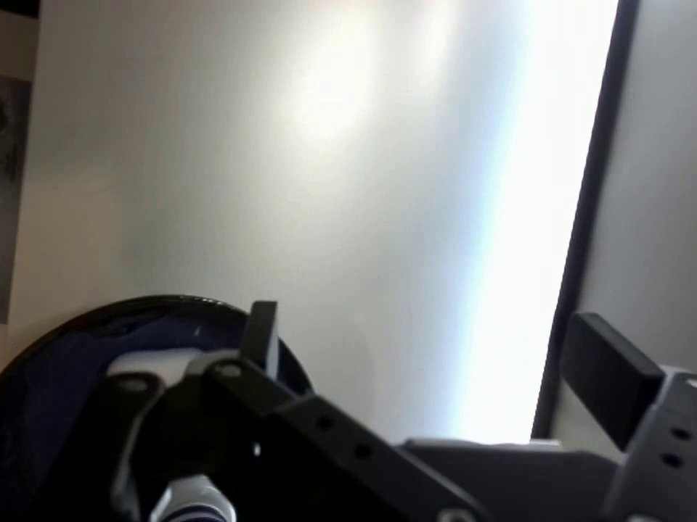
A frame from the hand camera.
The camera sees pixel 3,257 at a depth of 43.1 cm.
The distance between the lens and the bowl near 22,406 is 27.2 cm.
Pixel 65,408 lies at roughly 28.5 cm from the camera.
